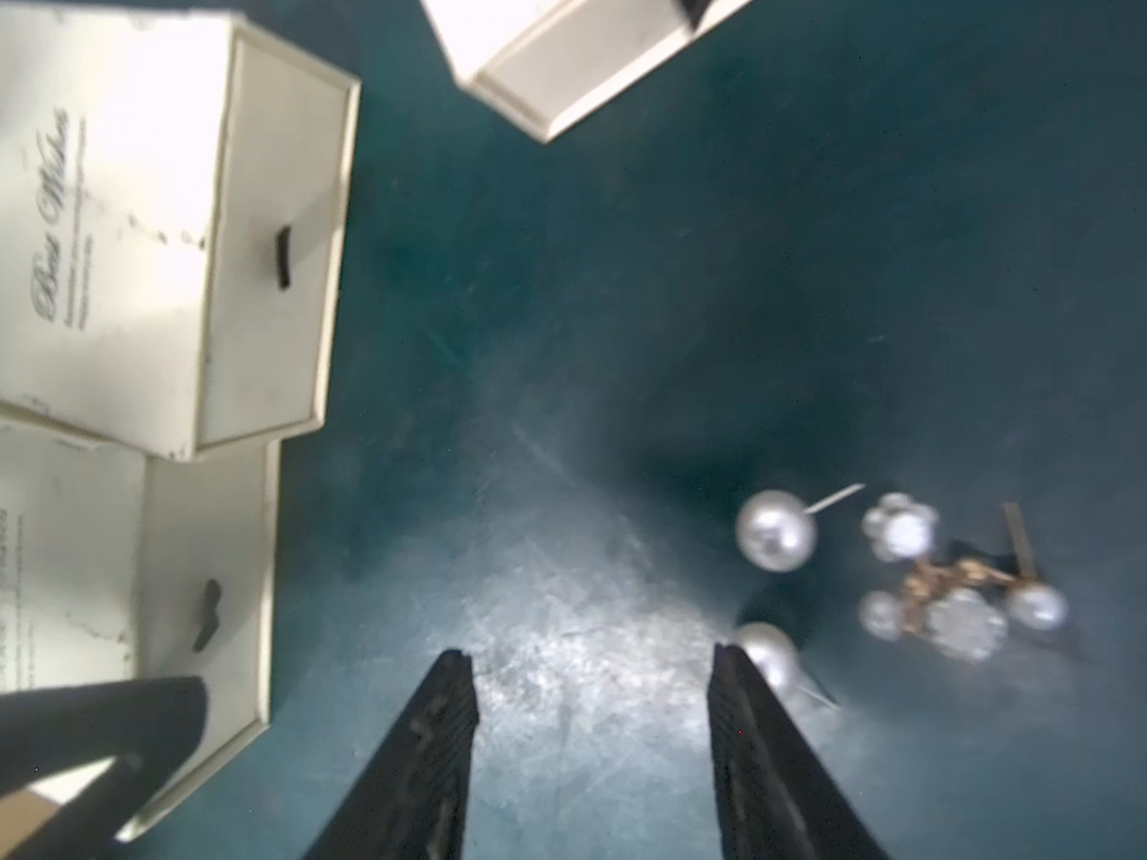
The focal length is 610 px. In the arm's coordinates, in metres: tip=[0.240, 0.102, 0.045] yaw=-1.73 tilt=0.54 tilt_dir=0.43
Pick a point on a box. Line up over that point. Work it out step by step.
Box: pixel (145, 162)
Spot straight below the gripper: (624, 595)
Gap right in the image ≈ -0.088 m
Gap up in the image ≈ 0.084 m
Image right, in the arm's axes = (cos(yaw), sin(yaw)) = (cos(-1.73), sin(-1.73)) = (-0.159, -0.987)
Image up, in the arm's axes = (-sin(yaw), cos(yaw)) = (0.987, -0.159)
Move = gap right × image right + gap up × image up = -0.088 × (-0.159, -0.987) + 0.084 × (0.987, -0.159) = (0.097, 0.073) m
New position = tip + move = (0.240, 0.102) + (0.097, 0.073) = (0.337, 0.175) m
Distance to move = √(0.097² + 0.073²) = 0.121 m
Lined up to begin with (within 0.02 m)? 0.121 ≥ 0.02, so no
